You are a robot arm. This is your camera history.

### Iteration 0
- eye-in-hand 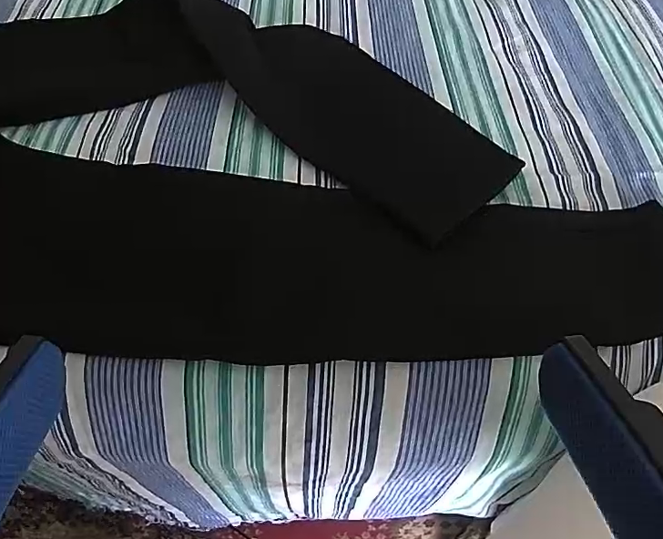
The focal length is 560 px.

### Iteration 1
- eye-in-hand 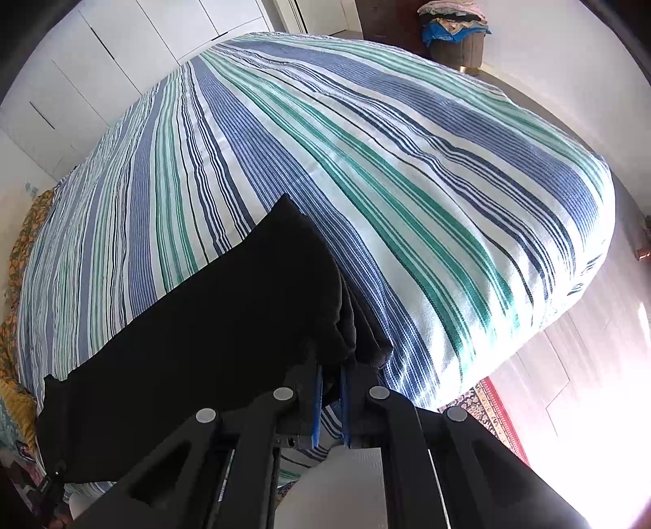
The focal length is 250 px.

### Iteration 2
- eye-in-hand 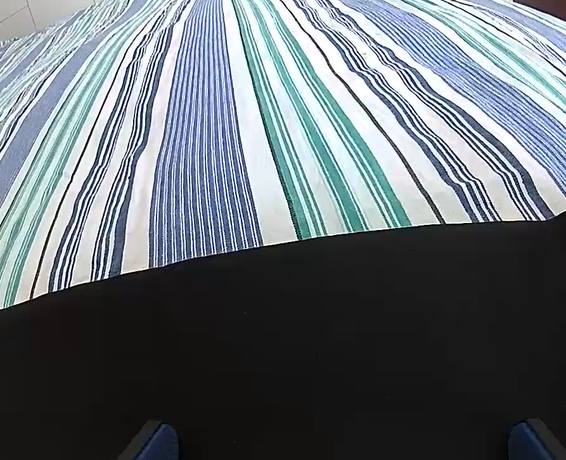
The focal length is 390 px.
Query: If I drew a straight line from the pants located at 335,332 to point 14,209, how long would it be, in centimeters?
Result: 25.5
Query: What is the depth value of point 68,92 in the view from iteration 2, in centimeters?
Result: 39.1
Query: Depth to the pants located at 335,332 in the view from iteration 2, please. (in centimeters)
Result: 12.5
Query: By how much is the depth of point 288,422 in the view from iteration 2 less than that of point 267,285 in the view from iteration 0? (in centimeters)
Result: 26.4
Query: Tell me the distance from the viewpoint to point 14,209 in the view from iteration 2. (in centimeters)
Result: 24.1
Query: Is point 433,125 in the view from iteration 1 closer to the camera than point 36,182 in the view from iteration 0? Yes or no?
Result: Yes
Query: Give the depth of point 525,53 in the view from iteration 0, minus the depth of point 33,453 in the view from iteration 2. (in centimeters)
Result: 44.0
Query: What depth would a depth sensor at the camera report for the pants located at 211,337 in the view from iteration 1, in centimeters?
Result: 16.3
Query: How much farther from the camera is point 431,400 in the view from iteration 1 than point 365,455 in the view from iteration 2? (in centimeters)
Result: 3.6
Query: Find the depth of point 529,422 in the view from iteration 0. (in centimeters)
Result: 36.1
